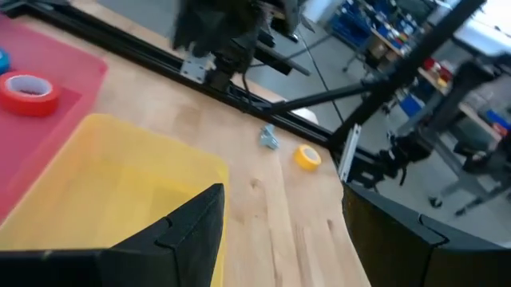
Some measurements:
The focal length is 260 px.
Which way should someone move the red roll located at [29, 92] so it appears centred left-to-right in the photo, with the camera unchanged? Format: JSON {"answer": "right"}
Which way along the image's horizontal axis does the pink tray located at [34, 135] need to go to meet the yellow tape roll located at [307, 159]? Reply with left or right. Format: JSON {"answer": "right"}
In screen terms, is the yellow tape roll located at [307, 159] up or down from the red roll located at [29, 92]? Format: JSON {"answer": "down"}
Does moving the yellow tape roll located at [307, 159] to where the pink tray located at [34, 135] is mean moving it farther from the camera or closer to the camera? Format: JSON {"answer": "closer"}
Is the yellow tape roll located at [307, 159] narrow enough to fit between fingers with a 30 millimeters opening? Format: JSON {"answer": false}
